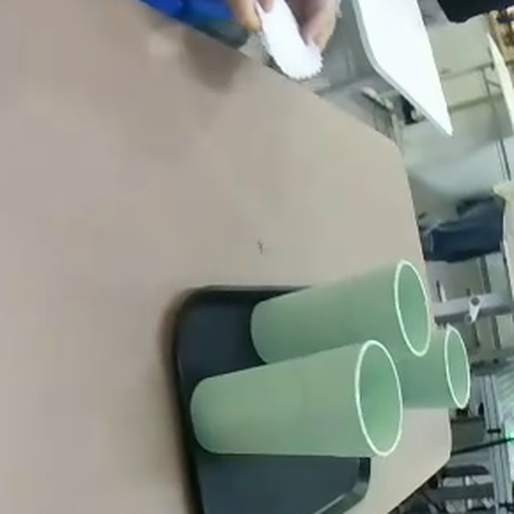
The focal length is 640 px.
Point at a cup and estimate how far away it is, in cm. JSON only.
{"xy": [319, 404], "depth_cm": 45.0}
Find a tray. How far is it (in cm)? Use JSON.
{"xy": [264, 506], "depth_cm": 60.5}
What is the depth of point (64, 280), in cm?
43.3
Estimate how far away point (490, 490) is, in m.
2.294
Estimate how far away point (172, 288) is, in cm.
53.5
